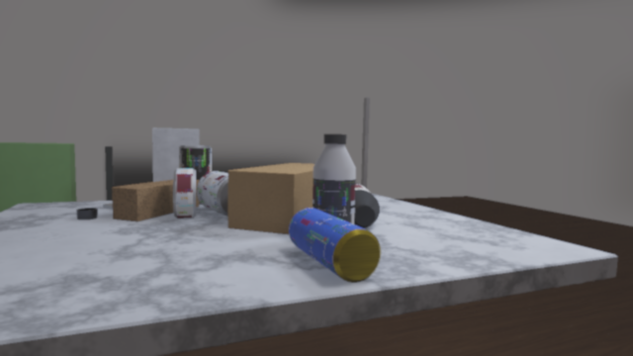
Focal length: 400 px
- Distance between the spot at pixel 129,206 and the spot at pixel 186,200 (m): 0.094
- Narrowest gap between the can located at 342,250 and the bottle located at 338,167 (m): 0.006
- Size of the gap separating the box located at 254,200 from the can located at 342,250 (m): 0.073
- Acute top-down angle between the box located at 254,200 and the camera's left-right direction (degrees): 71
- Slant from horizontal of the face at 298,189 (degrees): 90
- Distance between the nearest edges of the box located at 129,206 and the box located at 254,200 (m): 0.156
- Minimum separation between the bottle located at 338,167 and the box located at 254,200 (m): 0.035
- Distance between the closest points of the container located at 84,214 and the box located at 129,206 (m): 0.029
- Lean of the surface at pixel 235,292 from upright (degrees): 90
